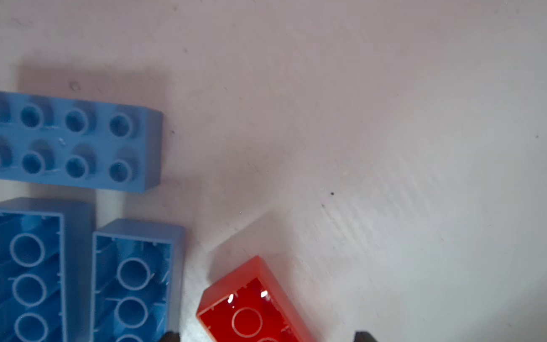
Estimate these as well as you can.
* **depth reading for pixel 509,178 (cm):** 14.1
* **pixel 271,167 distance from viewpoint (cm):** 13.2
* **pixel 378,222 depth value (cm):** 13.9
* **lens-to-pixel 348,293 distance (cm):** 14.3
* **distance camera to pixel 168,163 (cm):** 12.8
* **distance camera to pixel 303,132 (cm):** 13.2
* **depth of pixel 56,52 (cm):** 12.1
